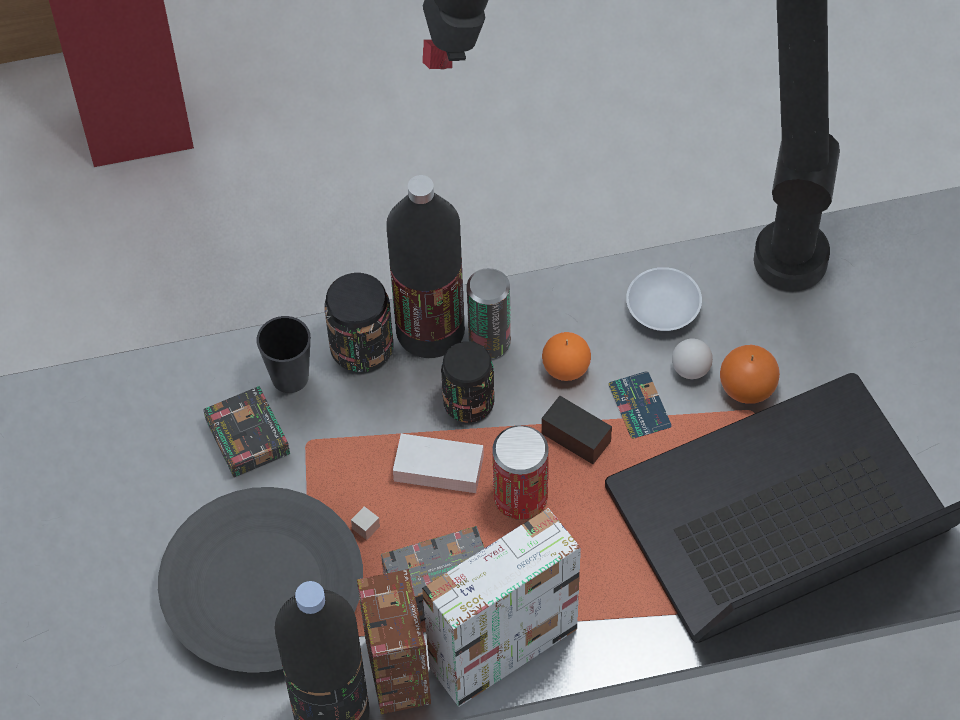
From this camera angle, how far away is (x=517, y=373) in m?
2.897

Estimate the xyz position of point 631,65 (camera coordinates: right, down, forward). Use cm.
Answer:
(27.9, -54.1, 423.6)

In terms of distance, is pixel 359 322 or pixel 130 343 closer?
pixel 359 322

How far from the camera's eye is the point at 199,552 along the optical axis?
2.761 metres

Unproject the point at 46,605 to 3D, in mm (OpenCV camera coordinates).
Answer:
(-516, 292, 2741)

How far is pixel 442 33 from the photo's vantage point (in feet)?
8.777

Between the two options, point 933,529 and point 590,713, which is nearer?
point 933,529

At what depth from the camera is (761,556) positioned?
2741mm

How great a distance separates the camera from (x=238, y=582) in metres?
2.746

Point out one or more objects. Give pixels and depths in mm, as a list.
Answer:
- cube (365, 523): 2762 mm
- bowl (664, 299): 2946 mm

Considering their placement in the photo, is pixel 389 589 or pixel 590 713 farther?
pixel 590 713

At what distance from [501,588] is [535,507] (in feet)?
0.907

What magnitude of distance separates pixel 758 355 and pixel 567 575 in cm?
43.4

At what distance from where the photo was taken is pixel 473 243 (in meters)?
4.036

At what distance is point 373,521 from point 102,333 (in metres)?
1.320

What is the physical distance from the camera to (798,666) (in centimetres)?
360.7

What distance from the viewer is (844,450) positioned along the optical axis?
2.815m

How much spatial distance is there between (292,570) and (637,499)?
424mm
